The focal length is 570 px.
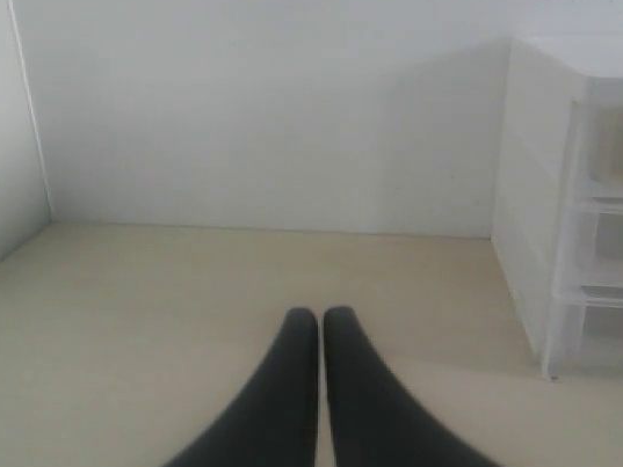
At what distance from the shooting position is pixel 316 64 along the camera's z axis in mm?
599

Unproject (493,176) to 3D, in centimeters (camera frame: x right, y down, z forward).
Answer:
(19.9, -6.2, 62.1)

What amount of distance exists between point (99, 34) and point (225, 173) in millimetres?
204

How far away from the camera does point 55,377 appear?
46.2 cm

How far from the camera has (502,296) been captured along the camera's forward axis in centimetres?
55.2

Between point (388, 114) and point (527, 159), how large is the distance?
0.568 feet

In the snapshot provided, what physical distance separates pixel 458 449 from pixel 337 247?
0.59m

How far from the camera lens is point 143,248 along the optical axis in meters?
0.66

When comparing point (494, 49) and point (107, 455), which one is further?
point (494, 49)

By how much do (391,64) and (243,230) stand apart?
26.8 centimetres

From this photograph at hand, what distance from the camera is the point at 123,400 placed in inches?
17.18

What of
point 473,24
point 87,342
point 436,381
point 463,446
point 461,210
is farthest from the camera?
point 461,210

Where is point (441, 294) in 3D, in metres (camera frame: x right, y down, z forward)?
(0.126, 0.059, 0.558)

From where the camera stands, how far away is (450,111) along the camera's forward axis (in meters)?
0.60

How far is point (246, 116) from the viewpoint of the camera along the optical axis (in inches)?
25.08

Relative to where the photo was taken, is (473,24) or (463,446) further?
(473,24)

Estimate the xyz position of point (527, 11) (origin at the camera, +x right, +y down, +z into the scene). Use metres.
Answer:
(0.210, -0.217, 0.546)

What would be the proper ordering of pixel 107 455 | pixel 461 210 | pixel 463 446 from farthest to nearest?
pixel 461 210 > pixel 107 455 > pixel 463 446

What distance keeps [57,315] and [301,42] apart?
0.36 meters

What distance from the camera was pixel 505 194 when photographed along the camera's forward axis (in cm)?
58.0

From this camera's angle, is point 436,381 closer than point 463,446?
No

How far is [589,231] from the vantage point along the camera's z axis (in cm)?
40.4

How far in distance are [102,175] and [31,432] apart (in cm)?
36.5
